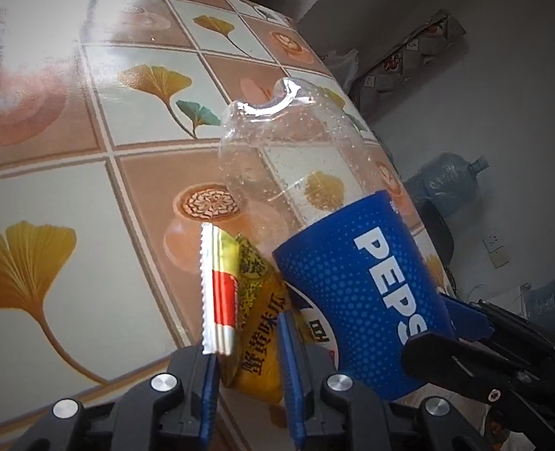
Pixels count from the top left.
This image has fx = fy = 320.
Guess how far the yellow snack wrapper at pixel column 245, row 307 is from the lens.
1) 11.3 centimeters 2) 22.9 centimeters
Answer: 1) 11.3 centimeters
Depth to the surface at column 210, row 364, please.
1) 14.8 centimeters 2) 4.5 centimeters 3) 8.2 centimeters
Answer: 3) 8.2 centimeters
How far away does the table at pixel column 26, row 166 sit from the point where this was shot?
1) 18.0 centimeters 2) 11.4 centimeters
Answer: 2) 11.4 centimeters
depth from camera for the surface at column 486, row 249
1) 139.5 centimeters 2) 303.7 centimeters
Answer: 1) 139.5 centimeters
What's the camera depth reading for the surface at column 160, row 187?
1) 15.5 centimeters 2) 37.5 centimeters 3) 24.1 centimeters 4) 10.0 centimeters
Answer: 1) 15.5 centimeters
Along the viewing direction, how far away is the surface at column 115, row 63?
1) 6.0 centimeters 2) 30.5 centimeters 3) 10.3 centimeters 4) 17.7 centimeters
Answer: 4) 17.7 centimeters
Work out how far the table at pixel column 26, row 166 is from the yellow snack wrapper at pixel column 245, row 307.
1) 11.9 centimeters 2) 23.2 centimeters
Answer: 1) 11.9 centimeters
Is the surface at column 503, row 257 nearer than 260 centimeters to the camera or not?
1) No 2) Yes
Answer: 2) Yes
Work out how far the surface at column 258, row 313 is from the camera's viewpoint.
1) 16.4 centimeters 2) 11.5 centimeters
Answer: 2) 11.5 centimeters
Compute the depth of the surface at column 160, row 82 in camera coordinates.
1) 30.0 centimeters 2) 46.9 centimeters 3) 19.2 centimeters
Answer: 3) 19.2 centimeters
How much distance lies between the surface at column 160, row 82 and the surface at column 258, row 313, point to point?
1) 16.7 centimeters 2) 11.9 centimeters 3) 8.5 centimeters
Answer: 1) 16.7 centimeters
